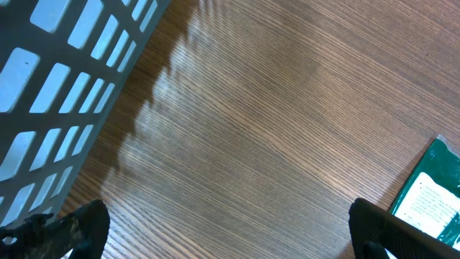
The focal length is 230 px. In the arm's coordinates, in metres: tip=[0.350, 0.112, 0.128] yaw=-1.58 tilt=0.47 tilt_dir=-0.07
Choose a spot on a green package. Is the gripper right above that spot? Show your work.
Green package: at (425, 206)
Spot straight below the gripper: (225, 164)
Offset right in the picture ≈ 0.216 m
Offset up in the picture ≈ -0.044 m
Picture right, in the arm's axes = (cos(yaw), sin(yaw)) = (cos(-1.58), sin(-1.58)) = (-0.009, -1.000)
Picture up, in the arm's axes = (-sin(yaw), cos(yaw)) = (1.000, -0.009)
Move = offset right × picture right + offset up × picture up = 0.216 × (-0.009, -1.000) + (-0.044) × (1.000, -0.009) = (-0.046, -0.216) m
New position = tip + move = (0.350, 0.112) + (-0.046, -0.216) = (0.304, -0.104) m
Length of the move = √((-0.046)² + (-0.216)²) = 0.221 m
Lined up (within 0.02 m)? 0.221 ≥ 0.02, so no
